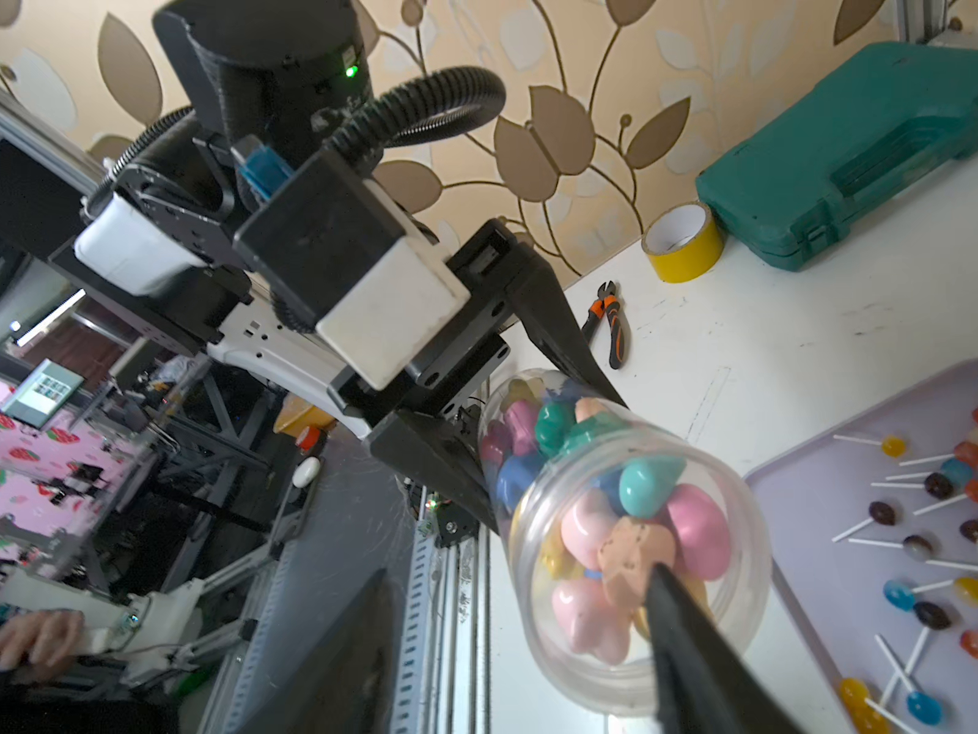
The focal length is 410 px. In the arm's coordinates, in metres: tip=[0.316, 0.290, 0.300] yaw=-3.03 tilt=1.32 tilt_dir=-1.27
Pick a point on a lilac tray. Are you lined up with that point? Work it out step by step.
Lilac tray: pixel (815, 493)
Where the gripper would land if lowered straight down: (531, 603)
Error right in the image ≈ 0.076 m
Error up in the image ≈ 0.123 m
Image right, in the arm's axes = (cos(yaw), sin(yaw)) = (cos(-3.03), sin(-3.03)) = (-0.994, -0.111)
Image up, in the arm's axes = (-sin(yaw), cos(yaw)) = (0.111, -0.994)
Move = error right * image right + error up * image up = 0.076 * (-0.994, -0.111) + 0.123 * (0.111, -0.994) = (-0.062, -0.131) m
Target = tip + move = (0.316, 0.290) + (-0.062, -0.131) = (0.254, 0.159) m
Length of the move = sqrt((-0.062)^2 + (-0.131)^2) = 0.145 m
Lined up (within 0.02 m)? 0.145 >= 0.02, so no
